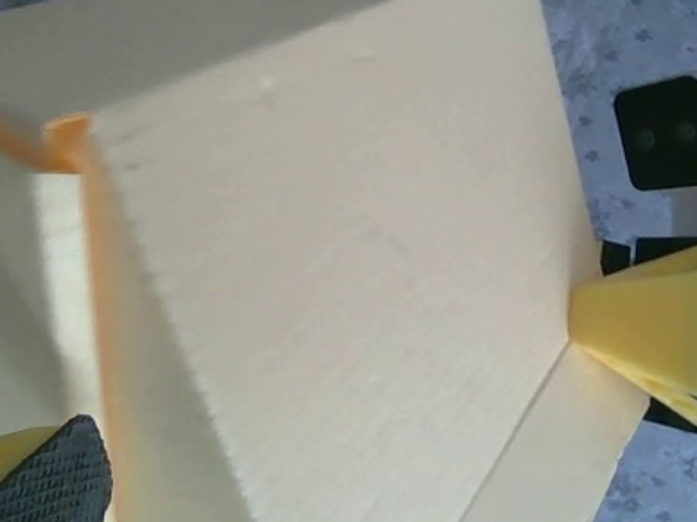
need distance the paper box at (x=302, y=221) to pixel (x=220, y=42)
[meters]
Around 0.030 meters.

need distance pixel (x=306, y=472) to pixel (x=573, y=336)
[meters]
Around 0.104 meters.

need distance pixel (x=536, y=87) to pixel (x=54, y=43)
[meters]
Around 0.119 meters.

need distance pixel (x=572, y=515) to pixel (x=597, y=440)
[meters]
Around 0.026 meters.

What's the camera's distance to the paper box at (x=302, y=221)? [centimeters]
It's 11.2 centimeters away.

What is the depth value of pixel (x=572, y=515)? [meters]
I'd say 0.190 meters.

